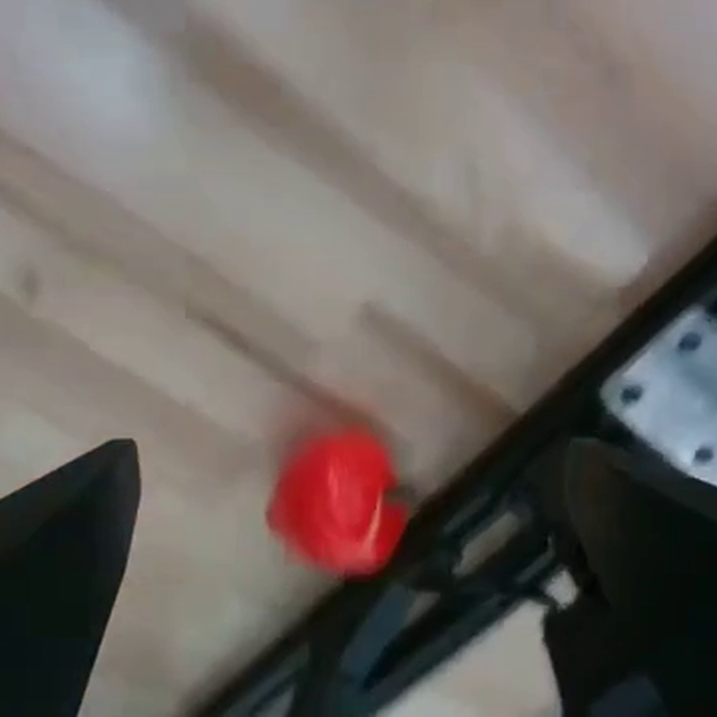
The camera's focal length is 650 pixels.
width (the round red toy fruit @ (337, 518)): 2.3 in
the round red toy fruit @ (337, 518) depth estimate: 10.6 in
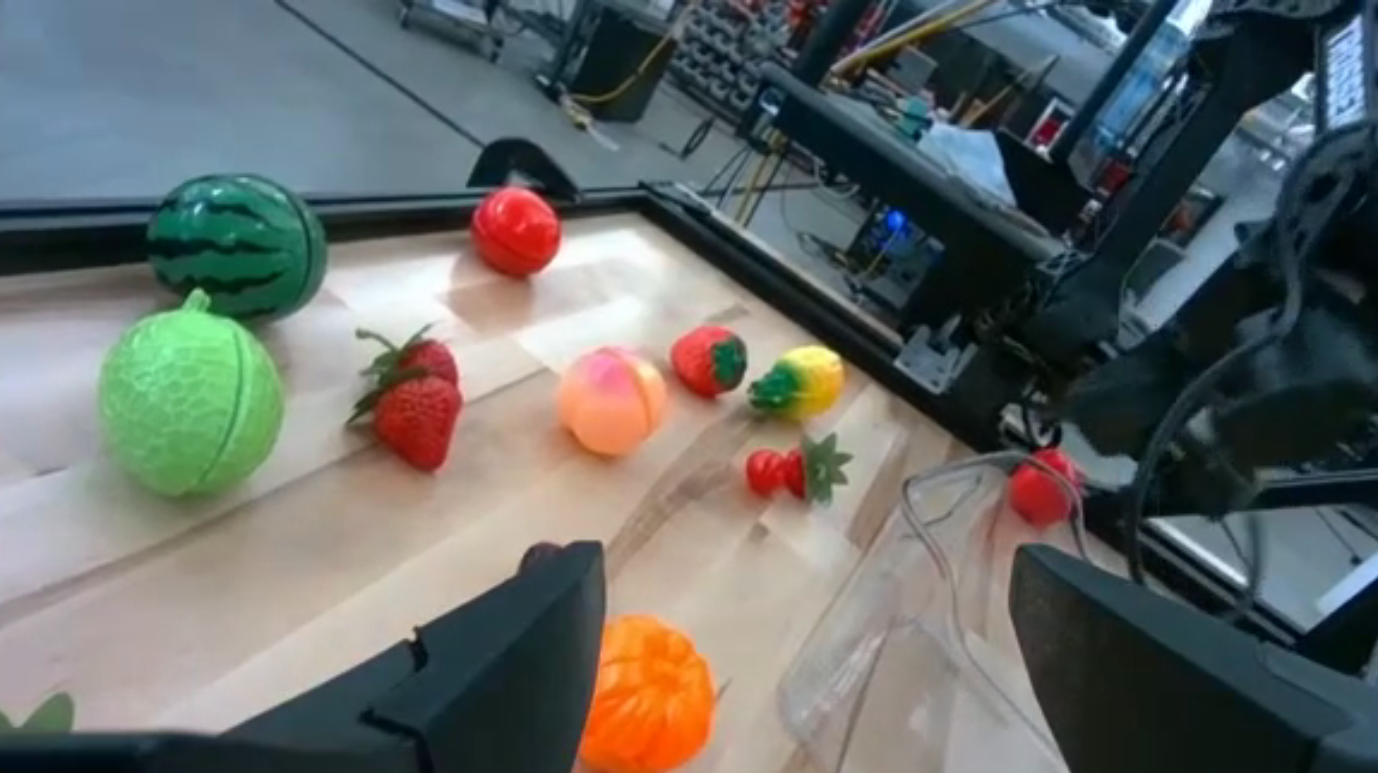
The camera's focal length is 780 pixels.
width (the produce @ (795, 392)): 2.4 in
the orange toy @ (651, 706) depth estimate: 9.3 in
